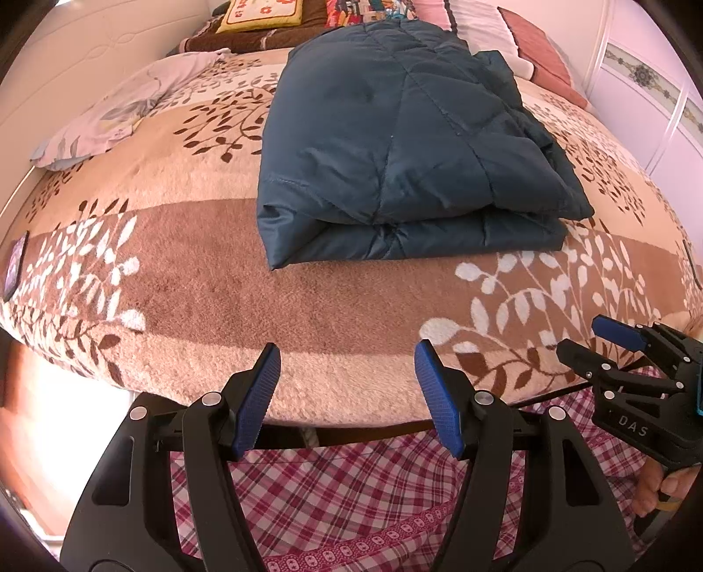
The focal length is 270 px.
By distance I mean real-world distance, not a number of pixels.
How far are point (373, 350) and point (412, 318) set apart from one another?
0.116 feet

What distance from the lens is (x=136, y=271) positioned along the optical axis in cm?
18.9

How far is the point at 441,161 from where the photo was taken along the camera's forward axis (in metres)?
0.129

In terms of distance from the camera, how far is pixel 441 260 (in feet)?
0.661

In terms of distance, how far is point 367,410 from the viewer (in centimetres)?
14.7

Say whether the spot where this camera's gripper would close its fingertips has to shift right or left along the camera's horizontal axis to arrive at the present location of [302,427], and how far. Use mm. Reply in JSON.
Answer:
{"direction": "left", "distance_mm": 29}

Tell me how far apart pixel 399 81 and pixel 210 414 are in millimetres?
202

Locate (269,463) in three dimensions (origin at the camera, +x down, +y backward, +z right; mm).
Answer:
(120, -142, -51)

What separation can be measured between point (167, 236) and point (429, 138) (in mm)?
228

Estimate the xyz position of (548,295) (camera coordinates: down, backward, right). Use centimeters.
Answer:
(1.2, -18.6, 17.7)

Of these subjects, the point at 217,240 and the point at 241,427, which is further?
the point at 217,240

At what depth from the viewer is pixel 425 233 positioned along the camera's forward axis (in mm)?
169

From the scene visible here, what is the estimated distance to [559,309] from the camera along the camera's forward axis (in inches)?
7.05

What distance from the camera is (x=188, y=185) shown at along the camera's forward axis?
23.8 centimetres

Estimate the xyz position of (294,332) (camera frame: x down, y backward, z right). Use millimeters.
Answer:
(33, -172, -34)

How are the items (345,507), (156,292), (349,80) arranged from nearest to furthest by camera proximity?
(345,507) < (349,80) < (156,292)

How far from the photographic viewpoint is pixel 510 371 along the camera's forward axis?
15.7cm

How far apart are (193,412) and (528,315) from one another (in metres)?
0.222

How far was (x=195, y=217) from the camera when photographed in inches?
8.53

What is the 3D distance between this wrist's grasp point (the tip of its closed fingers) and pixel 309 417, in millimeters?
57

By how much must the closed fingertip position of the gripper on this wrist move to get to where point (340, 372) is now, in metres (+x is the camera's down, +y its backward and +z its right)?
(0.022, -0.030, -0.004)

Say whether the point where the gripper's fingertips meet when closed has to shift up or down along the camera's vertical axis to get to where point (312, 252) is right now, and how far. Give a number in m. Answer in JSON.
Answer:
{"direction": "up", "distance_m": 0.053}

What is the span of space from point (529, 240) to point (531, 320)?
0.064 metres

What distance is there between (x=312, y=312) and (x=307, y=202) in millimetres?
74

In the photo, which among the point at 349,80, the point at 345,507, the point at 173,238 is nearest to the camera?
the point at 345,507

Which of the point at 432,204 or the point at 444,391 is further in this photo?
the point at 432,204

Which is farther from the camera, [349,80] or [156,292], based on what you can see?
[156,292]
